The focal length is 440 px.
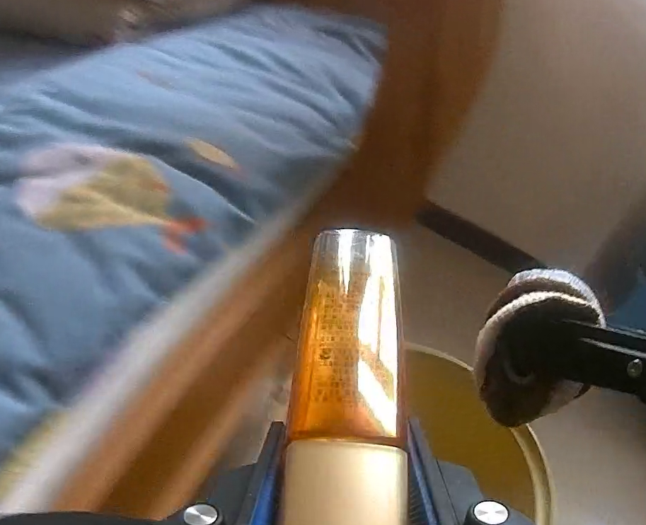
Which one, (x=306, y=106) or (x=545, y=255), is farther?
(x=545, y=255)

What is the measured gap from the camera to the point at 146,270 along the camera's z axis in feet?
0.859

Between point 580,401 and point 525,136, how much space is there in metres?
0.643

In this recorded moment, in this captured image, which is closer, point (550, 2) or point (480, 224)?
point (550, 2)

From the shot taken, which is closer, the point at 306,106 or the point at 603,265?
the point at 306,106

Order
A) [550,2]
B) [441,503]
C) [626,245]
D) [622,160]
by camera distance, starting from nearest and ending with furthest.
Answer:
[441,503] < [550,2] < [622,160] < [626,245]

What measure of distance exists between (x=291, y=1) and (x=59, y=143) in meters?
0.754

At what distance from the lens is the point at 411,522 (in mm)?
82

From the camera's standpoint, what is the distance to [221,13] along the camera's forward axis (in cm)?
71.9

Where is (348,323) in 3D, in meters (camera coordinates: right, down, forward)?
(0.007, 0.017, 0.121)

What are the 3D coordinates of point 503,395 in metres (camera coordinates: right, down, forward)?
(0.058, 0.041, 0.126)

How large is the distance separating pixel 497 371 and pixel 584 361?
0.093ft

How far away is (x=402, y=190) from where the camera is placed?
511mm

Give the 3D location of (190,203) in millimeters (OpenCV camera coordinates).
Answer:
(-97, -45, 311)

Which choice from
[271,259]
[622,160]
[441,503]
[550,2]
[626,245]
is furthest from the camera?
[626,245]

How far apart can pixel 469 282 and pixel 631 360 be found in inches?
38.61

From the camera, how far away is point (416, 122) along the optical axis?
459 mm

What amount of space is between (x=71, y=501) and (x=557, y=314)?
0.248 m

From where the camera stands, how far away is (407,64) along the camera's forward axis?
426mm

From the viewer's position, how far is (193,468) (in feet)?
1.053

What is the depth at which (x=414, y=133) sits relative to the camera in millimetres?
467

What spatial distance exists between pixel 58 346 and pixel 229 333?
0.433 ft

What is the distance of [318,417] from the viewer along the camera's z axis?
3.86 inches
